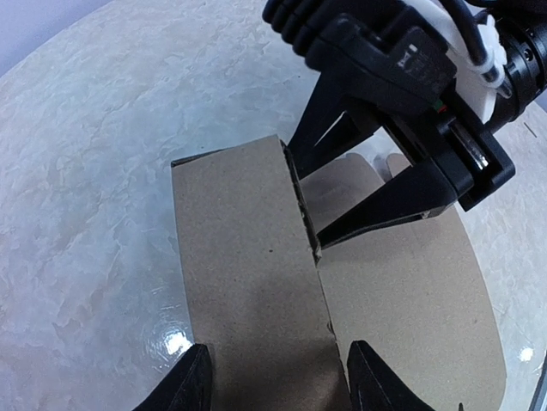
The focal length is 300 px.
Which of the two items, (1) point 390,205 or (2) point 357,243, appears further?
(2) point 357,243

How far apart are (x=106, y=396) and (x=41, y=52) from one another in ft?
1.30

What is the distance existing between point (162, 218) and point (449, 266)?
0.750 ft

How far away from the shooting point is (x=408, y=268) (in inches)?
8.40

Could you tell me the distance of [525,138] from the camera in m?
0.32

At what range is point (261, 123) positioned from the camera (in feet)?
0.85

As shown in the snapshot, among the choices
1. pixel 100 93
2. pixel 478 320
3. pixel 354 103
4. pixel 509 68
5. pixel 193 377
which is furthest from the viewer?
pixel 100 93

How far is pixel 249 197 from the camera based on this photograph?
11.7 centimetres

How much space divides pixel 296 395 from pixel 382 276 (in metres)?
0.14

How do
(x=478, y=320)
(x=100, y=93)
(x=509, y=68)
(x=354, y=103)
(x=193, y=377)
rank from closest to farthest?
(x=193, y=377), (x=509, y=68), (x=354, y=103), (x=478, y=320), (x=100, y=93)

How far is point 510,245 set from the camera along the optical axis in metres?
0.24

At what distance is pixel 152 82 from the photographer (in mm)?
266

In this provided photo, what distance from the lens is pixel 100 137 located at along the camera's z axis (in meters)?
0.23

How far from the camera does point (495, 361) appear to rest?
0.18m

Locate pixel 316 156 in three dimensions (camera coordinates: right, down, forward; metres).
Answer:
(0.024, -0.027, 0.166)

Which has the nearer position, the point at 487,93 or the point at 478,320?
the point at 487,93

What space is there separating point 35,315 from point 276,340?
19.1cm

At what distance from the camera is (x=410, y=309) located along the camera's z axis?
0.653 feet

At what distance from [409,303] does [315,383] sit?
0.463 ft

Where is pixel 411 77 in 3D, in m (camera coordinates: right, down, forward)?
(0.033, -0.030, 0.063)

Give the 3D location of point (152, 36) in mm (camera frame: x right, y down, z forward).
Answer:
(-143, -198, 300)

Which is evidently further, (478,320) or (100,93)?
(100,93)

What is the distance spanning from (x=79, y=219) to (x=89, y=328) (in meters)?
0.08
